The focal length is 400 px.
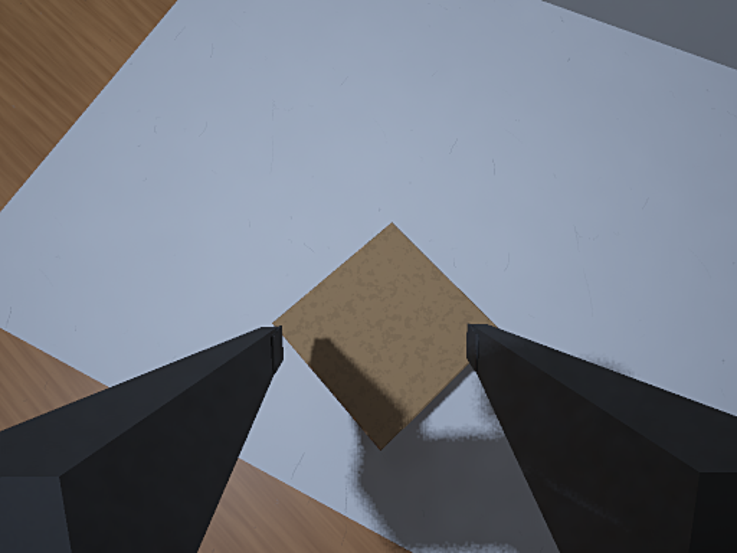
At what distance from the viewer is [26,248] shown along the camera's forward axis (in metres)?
0.246

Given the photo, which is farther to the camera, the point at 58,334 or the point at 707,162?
the point at 707,162

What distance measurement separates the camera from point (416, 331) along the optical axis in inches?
7.83

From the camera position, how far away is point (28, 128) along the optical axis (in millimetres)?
273

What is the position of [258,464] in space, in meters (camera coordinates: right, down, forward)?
(-0.058, 0.099, 0.213)

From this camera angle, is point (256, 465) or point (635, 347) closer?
point (256, 465)

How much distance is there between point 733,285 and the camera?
0.246 metres

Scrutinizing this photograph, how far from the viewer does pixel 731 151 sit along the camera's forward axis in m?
0.274

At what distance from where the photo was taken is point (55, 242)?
0.813 ft

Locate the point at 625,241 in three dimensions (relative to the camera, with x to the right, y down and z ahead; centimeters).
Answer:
(16.2, -2.2, 25.3)

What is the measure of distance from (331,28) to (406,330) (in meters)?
0.240

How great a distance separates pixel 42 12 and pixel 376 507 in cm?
41.5

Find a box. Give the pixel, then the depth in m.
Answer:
(383, 333), 0.199 m

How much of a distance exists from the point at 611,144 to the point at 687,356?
143 mm

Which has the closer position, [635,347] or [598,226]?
[635,347]

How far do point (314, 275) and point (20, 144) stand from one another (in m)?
0.219

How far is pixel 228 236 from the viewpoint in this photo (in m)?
0.250

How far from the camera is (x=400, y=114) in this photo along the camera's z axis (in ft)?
0.916
